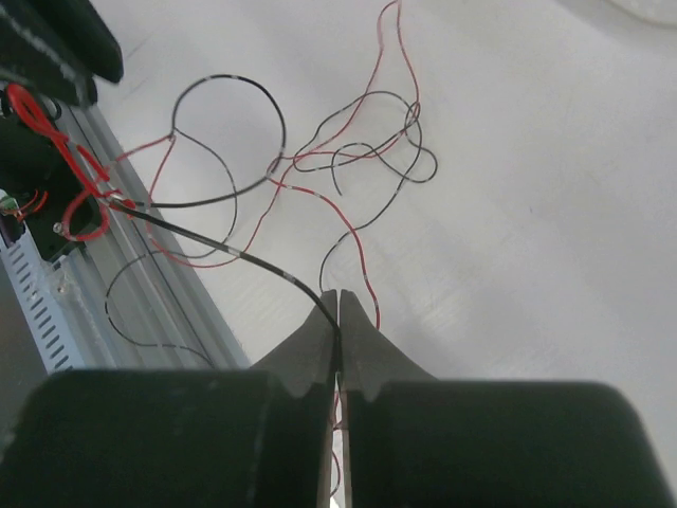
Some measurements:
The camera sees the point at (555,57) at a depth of 306 mm.
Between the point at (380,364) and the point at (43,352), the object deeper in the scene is the point at (43,352).
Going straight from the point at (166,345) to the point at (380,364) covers 301 mm.
